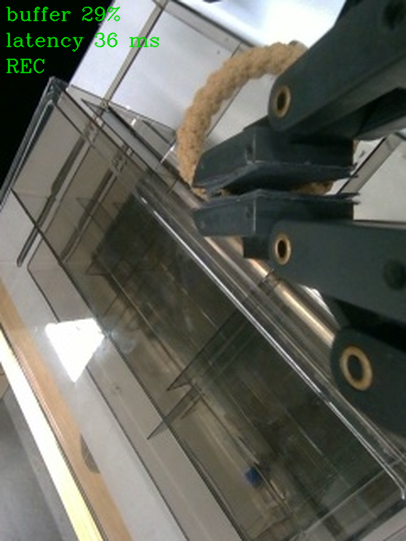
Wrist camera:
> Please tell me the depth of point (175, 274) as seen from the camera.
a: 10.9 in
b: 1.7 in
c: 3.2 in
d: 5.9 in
a
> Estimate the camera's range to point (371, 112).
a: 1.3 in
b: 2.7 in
b
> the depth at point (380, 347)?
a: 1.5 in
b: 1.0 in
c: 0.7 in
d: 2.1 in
d
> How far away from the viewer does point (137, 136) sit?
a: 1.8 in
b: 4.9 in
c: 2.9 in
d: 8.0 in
d
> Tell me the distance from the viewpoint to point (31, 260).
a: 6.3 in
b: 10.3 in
b
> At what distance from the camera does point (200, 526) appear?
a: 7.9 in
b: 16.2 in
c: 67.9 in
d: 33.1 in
a
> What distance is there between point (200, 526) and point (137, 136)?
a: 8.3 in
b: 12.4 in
a
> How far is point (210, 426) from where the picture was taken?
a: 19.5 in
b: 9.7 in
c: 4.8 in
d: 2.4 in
b
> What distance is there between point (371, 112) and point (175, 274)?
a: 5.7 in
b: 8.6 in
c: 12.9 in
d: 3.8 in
b
